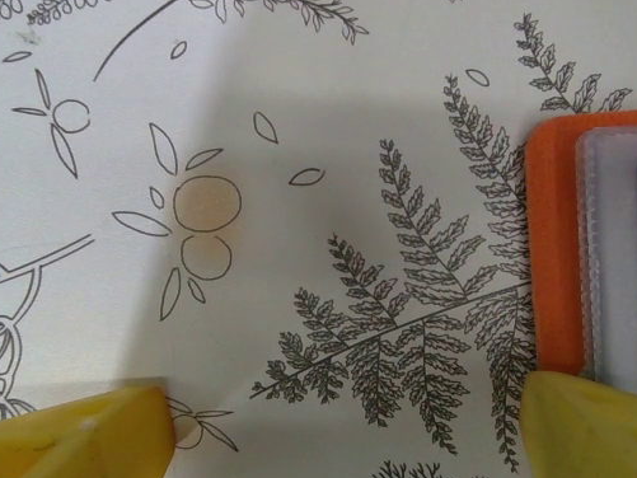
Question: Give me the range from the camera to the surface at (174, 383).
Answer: Close to 0.096 m.

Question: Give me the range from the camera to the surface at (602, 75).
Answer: Close to 0.096 m.

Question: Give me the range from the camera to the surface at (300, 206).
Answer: Close to 0.095 m.

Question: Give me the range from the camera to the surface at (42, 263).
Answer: Close to 0.094 m.

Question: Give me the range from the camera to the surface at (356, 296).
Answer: Close to 0.096 m.

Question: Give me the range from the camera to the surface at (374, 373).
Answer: Close to 0.096 m.

